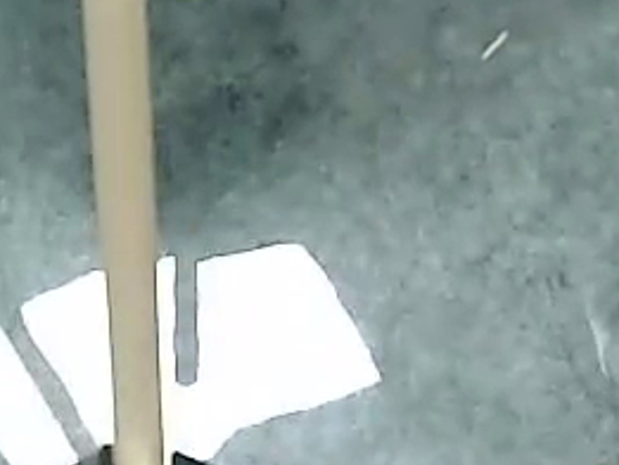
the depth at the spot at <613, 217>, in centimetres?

16.0

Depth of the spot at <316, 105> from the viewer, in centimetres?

15.1

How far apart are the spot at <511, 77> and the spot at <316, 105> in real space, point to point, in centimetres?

2.7

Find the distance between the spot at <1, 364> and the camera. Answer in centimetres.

16.0

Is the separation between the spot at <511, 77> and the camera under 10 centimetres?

no

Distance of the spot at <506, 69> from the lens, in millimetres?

151

